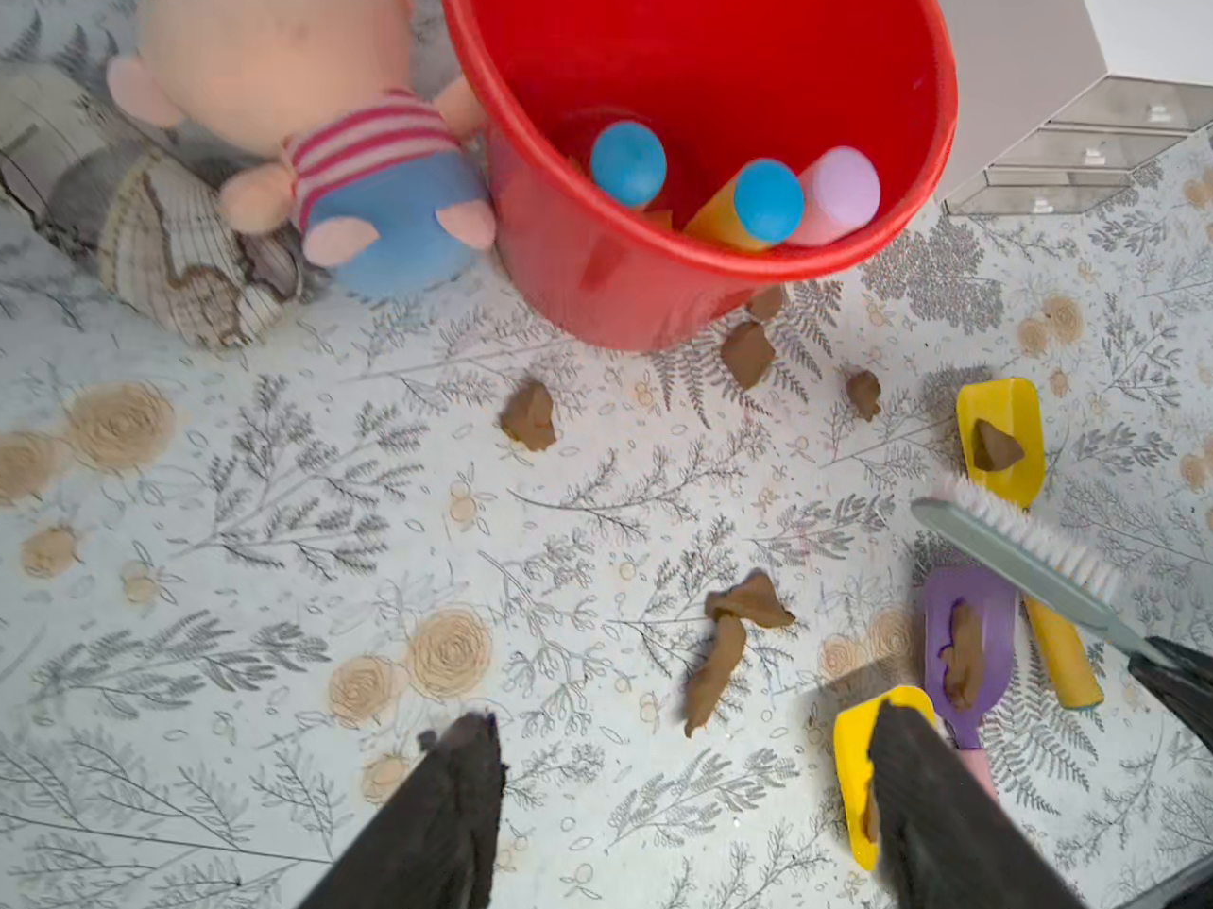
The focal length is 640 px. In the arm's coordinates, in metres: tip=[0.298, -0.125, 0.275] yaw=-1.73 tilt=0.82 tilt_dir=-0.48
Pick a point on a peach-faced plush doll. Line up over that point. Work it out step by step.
Peach-faced plush doll: at (349, 139)
Spot straight below the gripper: (520, 627)
Offset right in the picture ≈ -0.095 m
Offset up in the picture ≈ 0.200 m
Picture right, in the arm's axes = (cos(yaw), sin(yaw)) = (cos(-1.73), sin(-1.73)) = (-0.159, -0.987)
Picture up, in the arm's axes = (-sin(yaw), cos(yaw)) = (0.987, -0.159)
Move = offset right × picture right + offset up × picture up = -0.095 × (-0.159, -0.987) + 0.200 × (0.987, -0.159) = (0.213, 0.062) m
Goal = tip + move = (0.298, -0.125) + (0.213, 0.062) = (0.511, -0.063) m
Length of the move = √(0.213² + 0.062²) = 0.222 m
Already lined up (within 0.02 m)? 0.222 ≥ 0.02, so no
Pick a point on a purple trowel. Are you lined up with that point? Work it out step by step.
Purple trowel: at (997, 618)
Spot straight below the gripper: (520, 627)
Offset right in the picture ≈ 0.299 m
Offset up in the picture ≈ -0.002 m
Picture right, in the arm's axes = (cos(yaw), sin(yaw)) = (cos(-1.73), sin(-1.73)) = (-0.159, -0.987)
Picture up, in the arm's axes = (-sin(yaw), cos(yaw)) = (0.987, -0.159)
Move = offset right × picture right + offset up × picture up = 0.299 × (-0.159, -0.987) + (-0.002) × (0.987, -0.159) = (-0.050, -0.295) m
Goal = tip + move = (0.298, -0.125) + (-0.050, -0.295) = (0.248, -0.420) m
Length of the move = √((-0.050)² + (-0.295)²) = 0.299 m
Lined up (within 0.02 m)? 0.299 ≥ 0.02, so no
